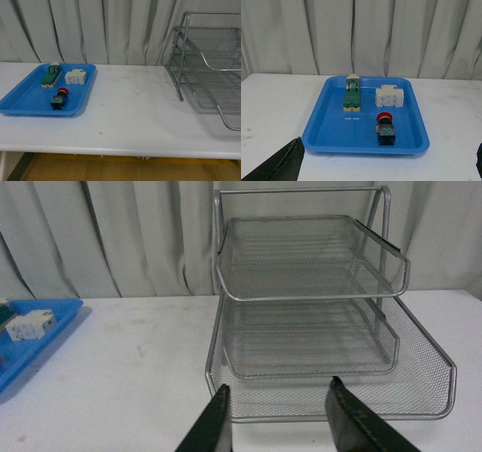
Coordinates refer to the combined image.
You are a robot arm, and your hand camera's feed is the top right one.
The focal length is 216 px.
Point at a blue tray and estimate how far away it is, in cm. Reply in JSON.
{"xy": [336, 135], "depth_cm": 49.3}
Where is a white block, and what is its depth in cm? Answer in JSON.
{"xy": [389, 97], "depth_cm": 58.0}
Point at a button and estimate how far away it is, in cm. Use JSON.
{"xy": [385, 130], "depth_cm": 46.0}
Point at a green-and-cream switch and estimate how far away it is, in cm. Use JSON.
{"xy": [352, 96], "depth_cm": 58.2}
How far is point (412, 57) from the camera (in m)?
0.701
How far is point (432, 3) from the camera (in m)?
0.611
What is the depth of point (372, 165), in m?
0.423
